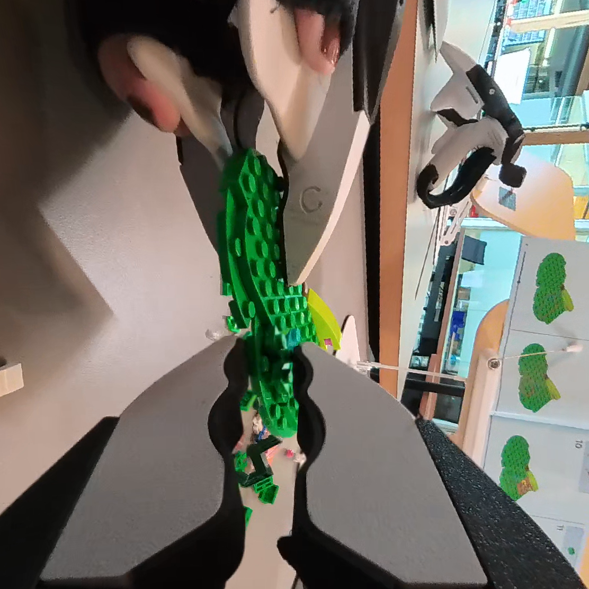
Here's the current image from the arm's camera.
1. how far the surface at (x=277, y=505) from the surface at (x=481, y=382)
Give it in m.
It's about 0.247m.
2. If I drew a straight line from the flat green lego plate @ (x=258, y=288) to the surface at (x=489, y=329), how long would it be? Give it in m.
Looks like 0.409m.
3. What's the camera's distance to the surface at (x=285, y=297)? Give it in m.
0.148m, roughly.
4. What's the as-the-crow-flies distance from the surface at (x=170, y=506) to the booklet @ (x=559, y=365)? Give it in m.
roughly 0.491m
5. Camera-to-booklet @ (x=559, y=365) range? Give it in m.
Depth: 0.456m.
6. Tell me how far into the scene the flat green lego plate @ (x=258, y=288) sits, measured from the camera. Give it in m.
Maybe 0.127m.
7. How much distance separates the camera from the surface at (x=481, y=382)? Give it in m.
Somewhere near 0.448m.
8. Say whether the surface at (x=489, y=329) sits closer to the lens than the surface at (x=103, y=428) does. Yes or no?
No.
